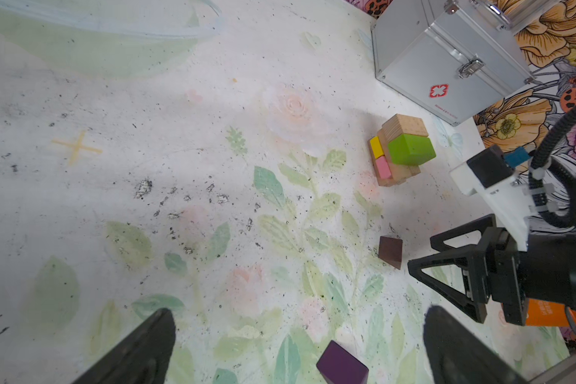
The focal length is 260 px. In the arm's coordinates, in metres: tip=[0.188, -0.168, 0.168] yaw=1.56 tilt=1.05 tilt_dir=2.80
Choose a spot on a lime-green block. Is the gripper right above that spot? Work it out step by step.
Lime-green block: pixel (410, 149)
Spot straight below the gripper: (203, 327)
Error right in the picture ~ 0.215 m
Error up in the picture ~ 0.190 m
Picture right, in the arm's axes = (cos(yaw), sin(yaw)) = (cos(1.56), sin(1.56)) = (0.011, 1.000)
Picture up, in the arm's axes = (-sin(yaw), cos(yaw)) = (-1.000, 0.011)
Move = error right * picture right + error up * picture up = 0.215 * (0.011, 1.000) + 0.190 * (-1.000, 0.011) = (-0.188, 0.217) m
New position = tip + move = (0.188, -0.168) + (-0.188, 0.217) = (0.000, 0.049) m
Length of the move = sqrt((-0.188)**2 + 0.217**2) = 0.287 m
Lined up (within 0.02 m)? 0.287 >= 0.02, so no
